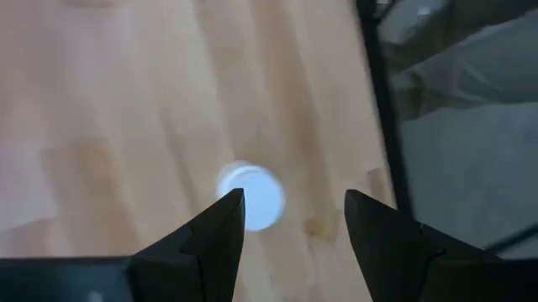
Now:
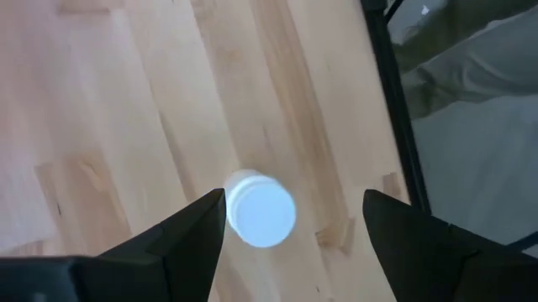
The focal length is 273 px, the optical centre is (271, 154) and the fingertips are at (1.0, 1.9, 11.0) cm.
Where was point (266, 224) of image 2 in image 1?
[256, 211]
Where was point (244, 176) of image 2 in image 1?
[237, 167]
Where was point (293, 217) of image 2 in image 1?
[282, 206]
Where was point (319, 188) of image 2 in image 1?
[308, 180]
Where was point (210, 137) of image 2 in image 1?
[207, 131]
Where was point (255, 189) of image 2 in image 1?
[246, 178]
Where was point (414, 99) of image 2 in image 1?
[403, 102]
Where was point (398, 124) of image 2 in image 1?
[386, 124]
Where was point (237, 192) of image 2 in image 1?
[229, 181]
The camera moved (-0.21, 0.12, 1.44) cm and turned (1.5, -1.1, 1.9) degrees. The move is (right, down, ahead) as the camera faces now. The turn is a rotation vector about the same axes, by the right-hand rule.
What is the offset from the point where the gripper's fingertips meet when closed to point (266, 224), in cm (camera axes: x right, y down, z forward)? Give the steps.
Same point in image 1: (256, 211)
Lens distortion: small
With the camera's turn undone = (256, 211) rotated by (-1.5, 1.1, -1.9) degrees = (263, 219)
Parallax in y = 219 - 224 = -5 px, too small to triangulate
Depth ≈ 16.0 cm
Right of the camera = (x - centre x) · depth / focal length = (266 - 271) · 16.0 / 273 = -0.3 cm
Down from the camera = (y - centre y) · depth / focal length = (224 - 154) · 16.0 / 273 = 4.1 cm
Offset = (right, down, depth) - fingertips = (-0.3, 4.1, 16.0) - (1.0, 1.9, 11.0) = (-1.3, 2.2, 5.0) cm
Would closing now pinch that exact spot? no
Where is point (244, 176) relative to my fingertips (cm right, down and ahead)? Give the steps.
Same point in image 1: (237, 167)
Lens distortion: small
With the camera's turn undone = (237, 167) rotated by (-1.5, 1.1, -1.9) degrees = (243, 175)
Parallax in x = 243 - 244 = -1 px, too small to triangulate
Depth ≈ 20.4 cm
Right of the camera = (x - centre x) · depth / focal length = (244 - 271) · 20.4 / 273 = -2.0 cm
Down from the camera = (y - centre y) · depth / focal length = (176 - 154) · 20.4 / 273 = 1.6 cm
Offset = (right, down, depth) - fingertips = (-2.0, 1.6, 20.4) - (1.0, 1.9, 11.0) = (-3.0, -0.3, 9.4) cm
Would closing now pinch that exact spot? no
